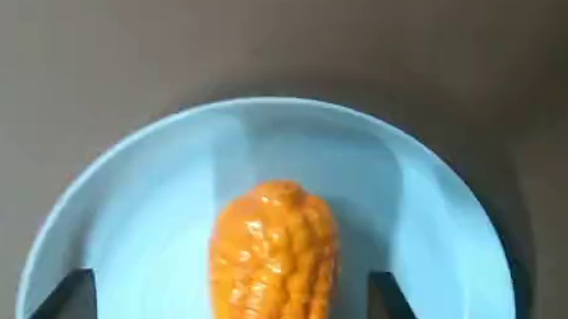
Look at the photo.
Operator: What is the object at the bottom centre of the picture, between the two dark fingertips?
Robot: It is a bumpy orange object that looks like a toy vegetable or corn cob.
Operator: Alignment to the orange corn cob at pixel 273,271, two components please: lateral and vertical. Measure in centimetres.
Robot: right: 1.2 cm, then up: 0.3 cm
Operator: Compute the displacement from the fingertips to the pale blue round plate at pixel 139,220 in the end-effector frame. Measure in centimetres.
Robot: left: 3.9 cm, then up: 0.6 cm, then forward: 3.7 cm
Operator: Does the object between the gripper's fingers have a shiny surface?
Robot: Yes, it's shiny.
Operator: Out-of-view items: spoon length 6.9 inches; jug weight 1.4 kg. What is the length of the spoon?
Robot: 6.9 inches
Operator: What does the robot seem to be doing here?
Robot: It seems to be picking up or putting down a bumpy toy on a plate.
